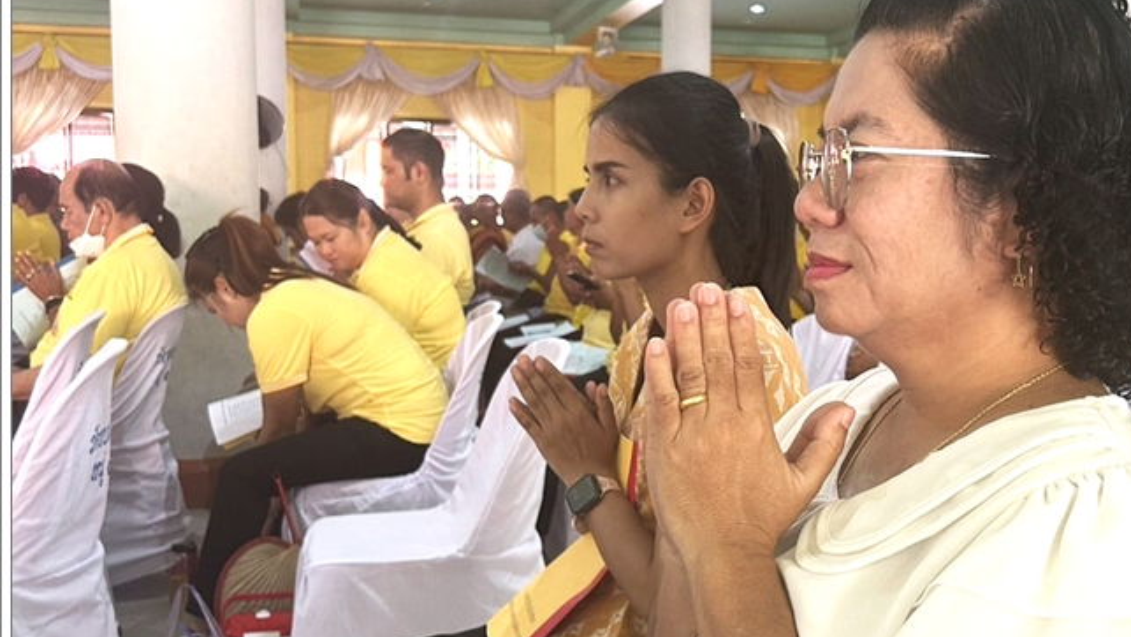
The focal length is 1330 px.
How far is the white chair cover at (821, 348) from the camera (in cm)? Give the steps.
Opposite edges: (811, 314), (834, 383)
Physical size ≈ 18.0 cm
Apparent size = √((834 - 811)² + (383 - 314)²) = 73 px
Distance = focal length × physical size / apparent size = 1330 × 18.0 / 73 = 327.9 cm
